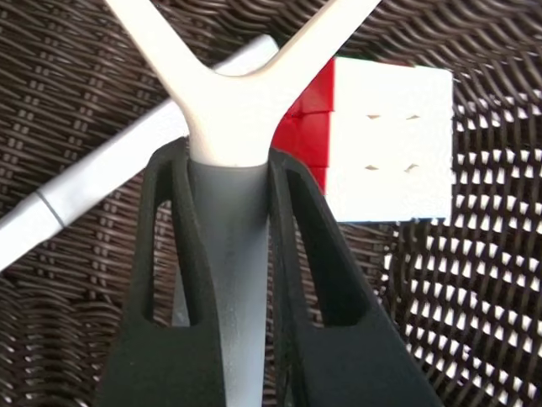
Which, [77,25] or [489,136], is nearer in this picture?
[77,25]

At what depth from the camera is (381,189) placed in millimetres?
200

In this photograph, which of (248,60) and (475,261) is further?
(475,261)

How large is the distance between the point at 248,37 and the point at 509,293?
0.500 feet

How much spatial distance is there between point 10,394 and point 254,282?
0.245ft

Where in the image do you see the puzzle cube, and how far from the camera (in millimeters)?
(390, 140), 201 millimeters

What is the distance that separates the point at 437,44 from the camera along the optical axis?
23.3cm

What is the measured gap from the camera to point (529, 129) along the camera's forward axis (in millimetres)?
247

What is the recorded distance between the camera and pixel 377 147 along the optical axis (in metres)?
0.199

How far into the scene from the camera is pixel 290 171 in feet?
0.498

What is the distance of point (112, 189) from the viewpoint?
19.4 cm

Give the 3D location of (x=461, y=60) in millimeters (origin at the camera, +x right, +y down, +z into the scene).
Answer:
(79, -61, 241)

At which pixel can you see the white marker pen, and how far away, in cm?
(83, 182), 18.5 cm

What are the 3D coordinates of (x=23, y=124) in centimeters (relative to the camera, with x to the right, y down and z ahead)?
(-9.4, -3.0, 19.3)

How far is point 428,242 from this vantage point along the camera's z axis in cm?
27.1

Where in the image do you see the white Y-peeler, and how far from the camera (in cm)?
(235, 98), 14.0 cm

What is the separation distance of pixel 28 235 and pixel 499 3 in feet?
0.604

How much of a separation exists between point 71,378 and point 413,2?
177 mm

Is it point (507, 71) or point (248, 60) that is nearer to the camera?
point (248, 60)

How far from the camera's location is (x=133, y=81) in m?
0.215
